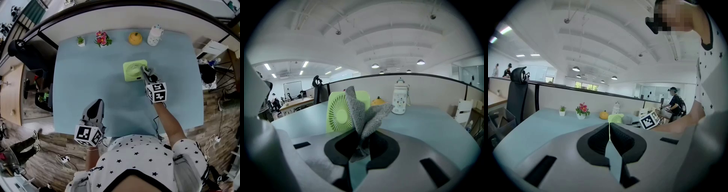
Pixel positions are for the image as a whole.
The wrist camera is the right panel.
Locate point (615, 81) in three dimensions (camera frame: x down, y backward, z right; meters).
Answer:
(-1.450, -5.916, 0.749)

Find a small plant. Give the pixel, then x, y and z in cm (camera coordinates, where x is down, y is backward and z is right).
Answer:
(562, 110), at (13.9, -41.9, -41.0)

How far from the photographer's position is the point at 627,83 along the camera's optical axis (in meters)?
4.950

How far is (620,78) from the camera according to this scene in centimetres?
556.6

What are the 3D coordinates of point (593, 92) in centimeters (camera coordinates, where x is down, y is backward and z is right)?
(-2.7, -65.5, -17.4)

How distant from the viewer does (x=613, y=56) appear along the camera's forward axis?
348.5cm

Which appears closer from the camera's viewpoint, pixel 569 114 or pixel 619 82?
pixel 569 114

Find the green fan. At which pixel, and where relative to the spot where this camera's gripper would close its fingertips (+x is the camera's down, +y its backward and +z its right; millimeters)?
[615,118], offset (95, -222, 38)

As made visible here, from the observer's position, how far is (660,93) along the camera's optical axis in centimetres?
352.4

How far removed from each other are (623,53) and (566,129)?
160.52 inches

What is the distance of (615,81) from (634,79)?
2.191m

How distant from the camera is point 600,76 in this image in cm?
582.9

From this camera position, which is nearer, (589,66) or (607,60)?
(607,60)

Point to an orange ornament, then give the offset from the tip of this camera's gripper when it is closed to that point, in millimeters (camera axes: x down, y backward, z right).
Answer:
(603, 114), offset (149, -435, -50)

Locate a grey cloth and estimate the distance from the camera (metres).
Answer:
(629, 119), 0.327 metres

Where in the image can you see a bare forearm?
(676, 125)

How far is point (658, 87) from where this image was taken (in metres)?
3.765

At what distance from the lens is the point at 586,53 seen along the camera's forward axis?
3225 mm

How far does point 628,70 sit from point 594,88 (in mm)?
3736

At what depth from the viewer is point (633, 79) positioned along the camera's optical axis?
4.282 meters

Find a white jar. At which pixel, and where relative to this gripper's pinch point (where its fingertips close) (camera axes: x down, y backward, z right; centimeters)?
(616, 108), offset (8.9, -48.7, 8.0)

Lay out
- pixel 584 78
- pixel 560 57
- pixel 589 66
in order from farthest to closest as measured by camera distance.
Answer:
pixel 584 78 → pixel 589 66 → pixel 560 57

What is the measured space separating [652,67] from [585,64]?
5050 mm
